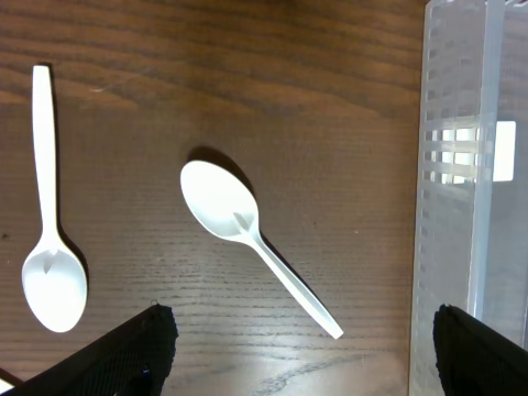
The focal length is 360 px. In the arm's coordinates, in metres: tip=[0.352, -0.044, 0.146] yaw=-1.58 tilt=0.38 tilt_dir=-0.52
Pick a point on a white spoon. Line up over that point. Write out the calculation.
White spoon: pixel (221, 201)
Where the gripper would land: (256, 222)
Error right in the image ≈ -0.022 m
Error up in the image ≈ 0.014 m
Image right, in the arm's axes = (cos(yaw), sin(yaw)) = (cos(-1.58), sin(-1.58)) = (-0.009, -1.000)
Image up, in the arm's axes = (-sin(yaw), cos(yaw)) = (1.000, -0.009)
Move = error right * image right + error up * image up = -0.022 * (-0.009, -1.000) + 0.014 * (1.000, -0.009) = (0.014, 0.022) m
Target = tip + move = (0.352, -0.044) + (0.014, 0.022) = (0.366, -0.022) m
Length of the move = sqrt(0.014^2 + 0.022^2) = 0.026 m
Lined up already (within 0.02 m)? 0.026 >= 0.02, so no
